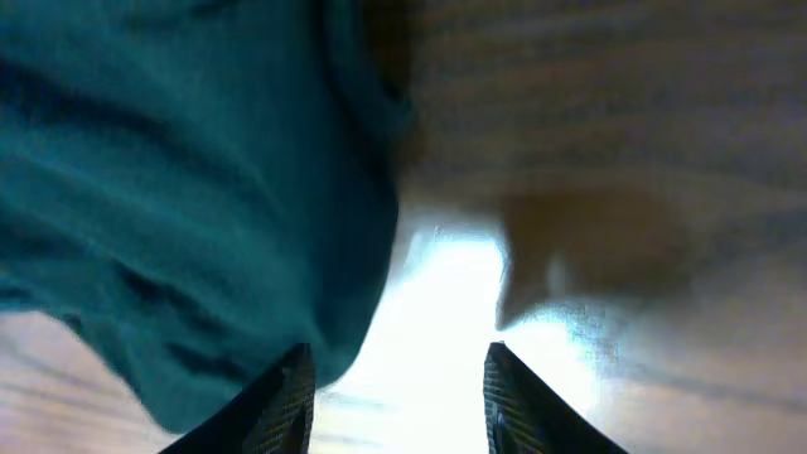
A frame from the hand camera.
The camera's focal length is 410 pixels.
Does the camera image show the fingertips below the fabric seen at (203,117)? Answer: Yes.
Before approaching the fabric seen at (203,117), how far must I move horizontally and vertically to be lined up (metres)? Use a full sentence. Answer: To center the fabric seen at (203,117) on the tool axis, the gripper moves 0.042 meters to the left and 0.056 meters up.
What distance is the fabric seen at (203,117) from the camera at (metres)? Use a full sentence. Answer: The depth at the fabric seen at (203,117) is 0.088 meters.
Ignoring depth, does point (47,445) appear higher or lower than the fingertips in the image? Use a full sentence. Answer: In the image, point (47,445) appears lower than the fingertips.
